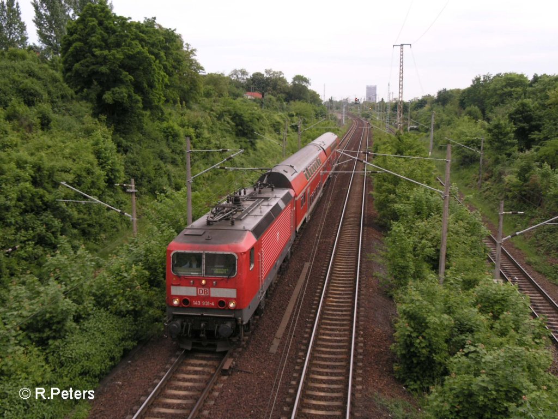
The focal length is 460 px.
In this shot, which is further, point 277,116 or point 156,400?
point 277,116

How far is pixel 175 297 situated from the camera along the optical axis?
12.8 m

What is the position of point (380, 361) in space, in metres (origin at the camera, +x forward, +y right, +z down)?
(13.30, 2.95, 4.43)

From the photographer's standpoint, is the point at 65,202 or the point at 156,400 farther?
the point at 65,202

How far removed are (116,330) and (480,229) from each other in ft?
59.7

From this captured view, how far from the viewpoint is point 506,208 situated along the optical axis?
35031mm

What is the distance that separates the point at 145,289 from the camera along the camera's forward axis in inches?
595

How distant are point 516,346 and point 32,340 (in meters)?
12.0

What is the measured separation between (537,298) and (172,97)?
3047 cm

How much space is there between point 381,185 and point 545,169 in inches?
473

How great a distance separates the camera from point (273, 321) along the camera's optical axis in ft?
50.7

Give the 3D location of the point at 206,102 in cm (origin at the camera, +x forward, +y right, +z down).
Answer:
(4922, -779, -1149)

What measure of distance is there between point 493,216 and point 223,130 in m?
26.7

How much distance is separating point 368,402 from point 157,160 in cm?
2524

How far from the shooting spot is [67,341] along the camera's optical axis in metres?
12.1

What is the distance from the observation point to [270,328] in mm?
14945

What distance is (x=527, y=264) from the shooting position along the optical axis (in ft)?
84.8

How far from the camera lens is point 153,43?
3284 cm

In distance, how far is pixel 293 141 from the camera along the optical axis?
65.6m

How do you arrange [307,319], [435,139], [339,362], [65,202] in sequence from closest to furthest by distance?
[339,362] < [307,319] < [65,202] < [435,139]

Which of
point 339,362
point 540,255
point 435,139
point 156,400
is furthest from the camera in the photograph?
point 435,139

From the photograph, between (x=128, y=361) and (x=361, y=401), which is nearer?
(x=361, y=401)

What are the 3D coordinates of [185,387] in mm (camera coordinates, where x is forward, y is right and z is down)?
(11641, -2384, 4539)
